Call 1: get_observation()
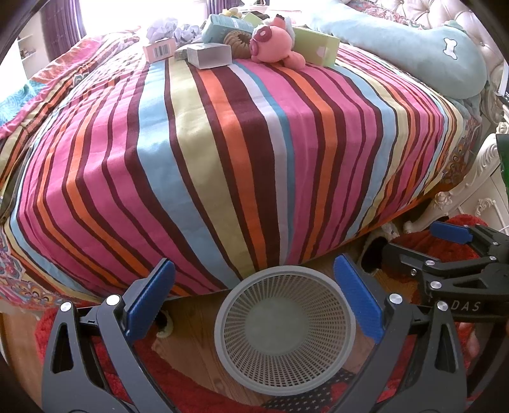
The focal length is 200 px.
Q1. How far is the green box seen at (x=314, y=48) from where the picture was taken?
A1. The depth is 20.7 cm.

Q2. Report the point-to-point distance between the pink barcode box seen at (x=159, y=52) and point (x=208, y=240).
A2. It comes to 38.0 cm.

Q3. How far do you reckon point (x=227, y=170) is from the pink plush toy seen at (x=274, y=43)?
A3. Somewhere around 17.3 cm.

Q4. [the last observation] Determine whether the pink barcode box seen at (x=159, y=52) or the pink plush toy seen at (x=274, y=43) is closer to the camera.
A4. Going with the pink plush toy.

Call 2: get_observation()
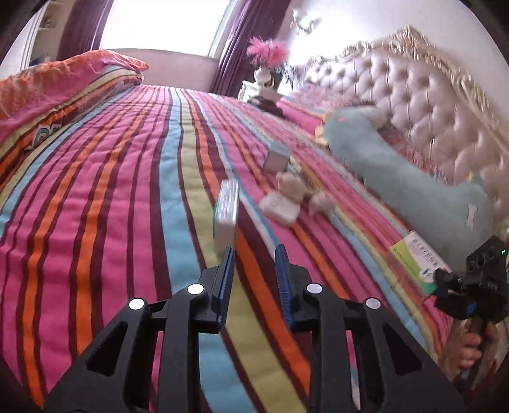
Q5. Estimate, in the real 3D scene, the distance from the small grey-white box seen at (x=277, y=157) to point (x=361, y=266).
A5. They're about 25.7 cm apart.

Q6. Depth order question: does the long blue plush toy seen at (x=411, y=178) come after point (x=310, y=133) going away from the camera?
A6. No

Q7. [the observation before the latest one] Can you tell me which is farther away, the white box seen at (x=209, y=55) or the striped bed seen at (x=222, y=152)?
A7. The white box is deeper.

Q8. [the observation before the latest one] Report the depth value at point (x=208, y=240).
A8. Maybe 23.1 cm.

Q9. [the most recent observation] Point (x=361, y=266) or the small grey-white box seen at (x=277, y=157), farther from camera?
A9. The small grey-white box seen at (x=277, y=157) is farther.

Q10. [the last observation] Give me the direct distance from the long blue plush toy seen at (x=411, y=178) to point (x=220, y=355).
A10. approx 73.1 cm

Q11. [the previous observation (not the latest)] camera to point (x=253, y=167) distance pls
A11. That's 17.8 cm.

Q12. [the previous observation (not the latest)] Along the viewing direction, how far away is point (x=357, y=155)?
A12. Approximately 20.8 cm.

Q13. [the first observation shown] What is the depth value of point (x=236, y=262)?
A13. Its depth is about 29.9 cm.

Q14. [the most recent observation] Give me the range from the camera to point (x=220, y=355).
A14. 11.8 cm, roughly.

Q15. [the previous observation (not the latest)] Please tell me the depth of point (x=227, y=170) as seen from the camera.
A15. Roughly 17.0 cm from the viewpoint.

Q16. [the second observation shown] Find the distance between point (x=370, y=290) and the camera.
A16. About 22.1 cm.

